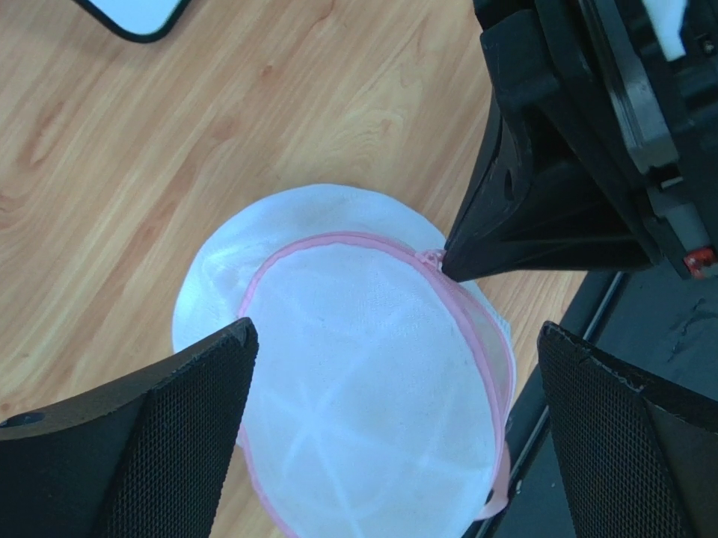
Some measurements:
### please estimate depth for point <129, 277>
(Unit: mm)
The estimated depth of point <129, 277> from the camera is 328 millimeters.

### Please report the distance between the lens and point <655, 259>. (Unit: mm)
Point <655, 259> is at a depth of 148 millimeters.

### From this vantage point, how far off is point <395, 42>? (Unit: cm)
In this image, the depth of point <395, 42> is roughly 33.9 centimeters.

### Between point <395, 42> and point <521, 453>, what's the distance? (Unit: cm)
Point <521, 453> lies at a distance from point <395, 42> of about 29.4 centimeters.

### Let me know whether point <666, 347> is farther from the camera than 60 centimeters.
No

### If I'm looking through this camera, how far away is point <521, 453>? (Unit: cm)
Point <521, 453> appears at a camera distance of 31.1 centimeters.

